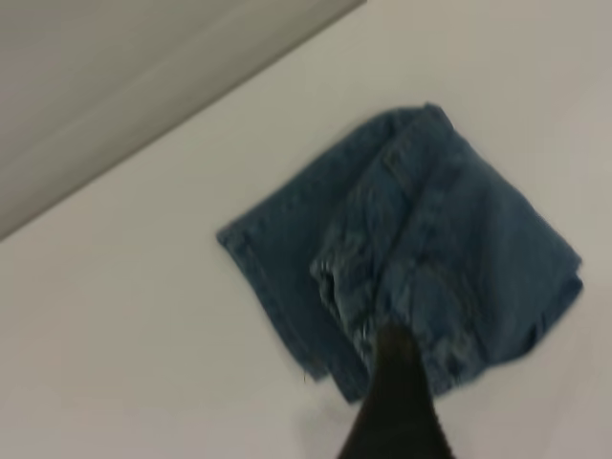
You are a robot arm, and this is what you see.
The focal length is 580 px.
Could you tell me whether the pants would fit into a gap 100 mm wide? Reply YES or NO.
NO
